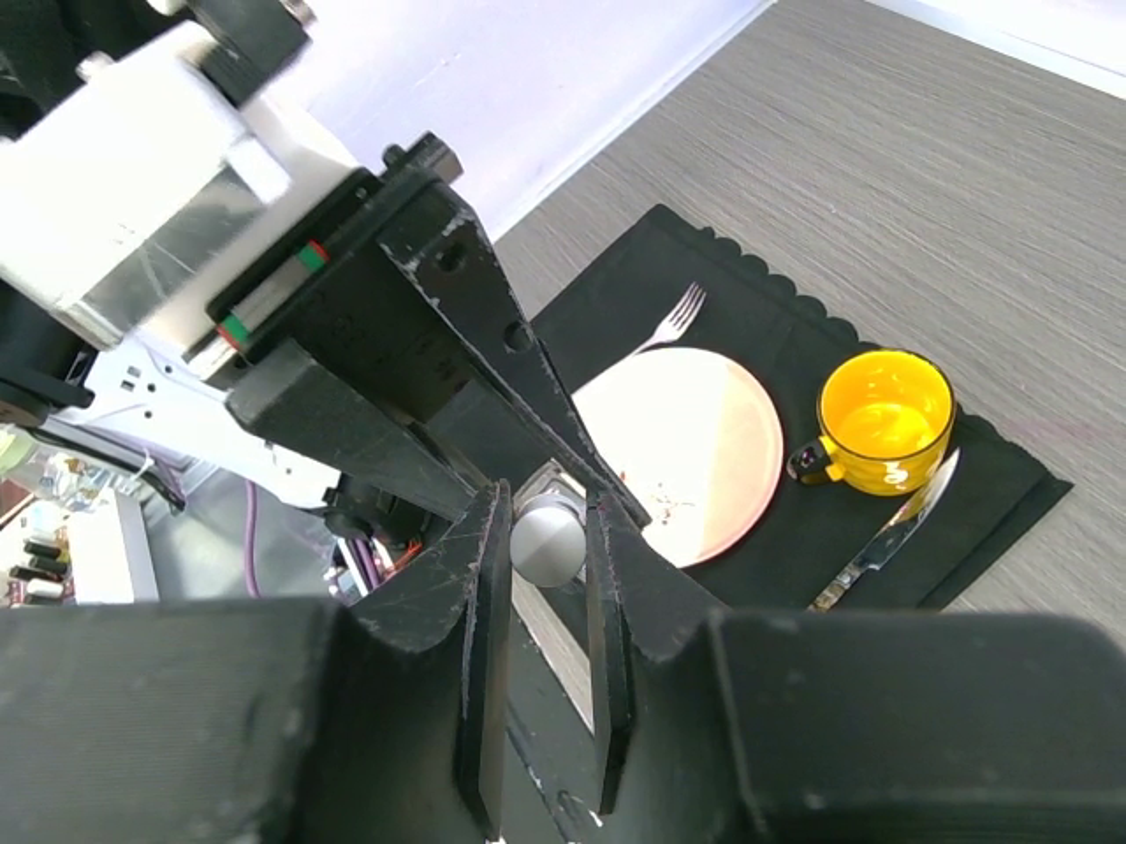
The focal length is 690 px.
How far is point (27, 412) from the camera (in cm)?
40.7
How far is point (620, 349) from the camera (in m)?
0.688
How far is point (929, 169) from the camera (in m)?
0.642
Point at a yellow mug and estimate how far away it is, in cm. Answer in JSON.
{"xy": [880, 414], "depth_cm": 54.6}
